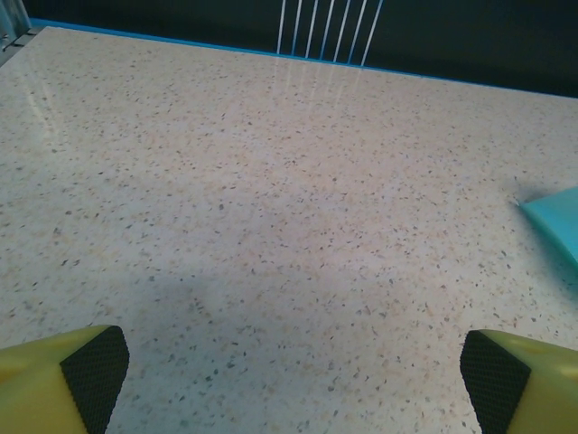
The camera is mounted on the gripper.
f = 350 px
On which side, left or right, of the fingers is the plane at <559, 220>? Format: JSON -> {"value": "right"}
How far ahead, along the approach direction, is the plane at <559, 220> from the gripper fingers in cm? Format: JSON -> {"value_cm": 17.0}
